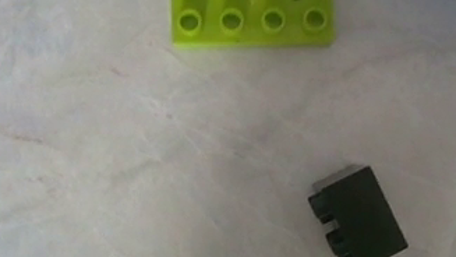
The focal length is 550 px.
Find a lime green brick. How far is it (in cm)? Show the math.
Position in the image: (253, 4)
Endpoints: (172, 6), (334, 4)
Size in the image = √((334 - 172)² + (6 - 4)²) = 162 px
Actual size ≈ 6.3 cm
Distance = focal length · actual size / size in the image = 550 · 6.3 / 162 = 21.4 cm
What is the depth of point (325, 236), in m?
0.22
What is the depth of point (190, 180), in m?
0.22
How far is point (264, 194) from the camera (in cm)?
22.1
